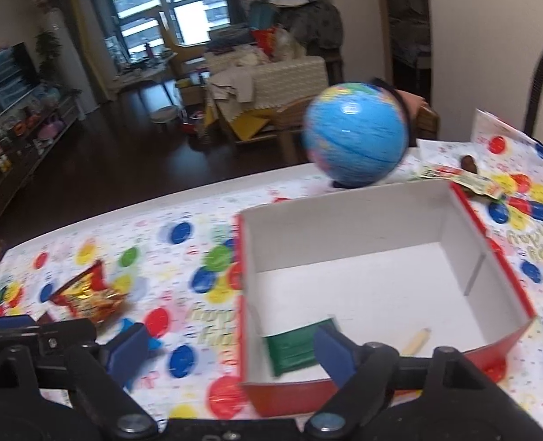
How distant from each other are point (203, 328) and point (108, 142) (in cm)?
307.6

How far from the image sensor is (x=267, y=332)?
0.378m

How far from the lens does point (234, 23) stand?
4.015 m

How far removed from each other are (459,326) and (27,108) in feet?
13.981

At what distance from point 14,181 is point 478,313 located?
128.12 inches

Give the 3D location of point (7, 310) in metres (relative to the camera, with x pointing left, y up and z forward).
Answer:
(0.499, -0.162, 0.458)

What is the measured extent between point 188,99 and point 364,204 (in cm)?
291.8

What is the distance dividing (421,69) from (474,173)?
3.021 m

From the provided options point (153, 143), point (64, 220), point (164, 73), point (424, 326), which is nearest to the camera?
point (424, 326)

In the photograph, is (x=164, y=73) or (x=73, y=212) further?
(x=164, y=73)

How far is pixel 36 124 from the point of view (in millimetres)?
2820

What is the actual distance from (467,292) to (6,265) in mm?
877

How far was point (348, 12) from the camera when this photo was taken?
5.523 ft

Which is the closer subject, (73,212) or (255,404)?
(255,404)

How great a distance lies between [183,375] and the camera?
34.4 cm

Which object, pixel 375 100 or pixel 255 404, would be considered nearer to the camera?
pixel 255 404

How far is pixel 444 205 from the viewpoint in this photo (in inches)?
15.61

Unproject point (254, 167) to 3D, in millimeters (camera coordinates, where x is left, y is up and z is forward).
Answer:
(105, 339, 2061)

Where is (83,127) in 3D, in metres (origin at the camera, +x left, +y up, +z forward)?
(2.325, 1.235, 3.551)

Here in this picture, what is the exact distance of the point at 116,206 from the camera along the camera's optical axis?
201.9 cm

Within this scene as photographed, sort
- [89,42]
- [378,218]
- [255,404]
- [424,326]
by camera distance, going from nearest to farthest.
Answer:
[255,404]
[424,326]
[378,218]
[89,42]

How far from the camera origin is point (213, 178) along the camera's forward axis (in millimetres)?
2056

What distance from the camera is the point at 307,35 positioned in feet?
5.735
